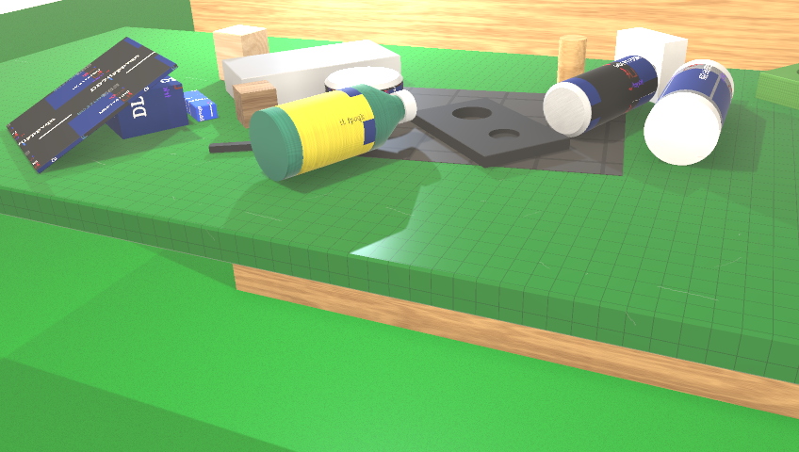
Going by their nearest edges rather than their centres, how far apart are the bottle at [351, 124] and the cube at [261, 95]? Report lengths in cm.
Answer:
Approx. 10 cm.
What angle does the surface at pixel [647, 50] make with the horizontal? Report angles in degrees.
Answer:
Approx. 90°.
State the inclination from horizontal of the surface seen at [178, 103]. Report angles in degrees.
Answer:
Approx. 90°.
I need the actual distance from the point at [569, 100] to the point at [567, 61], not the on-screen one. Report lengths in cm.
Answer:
Approx. 16 cm.
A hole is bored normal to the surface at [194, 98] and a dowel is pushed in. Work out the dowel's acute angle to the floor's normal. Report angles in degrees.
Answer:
Approx. 1°.
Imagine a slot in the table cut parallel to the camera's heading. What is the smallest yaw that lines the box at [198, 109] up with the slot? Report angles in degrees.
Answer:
Approx. 30°.
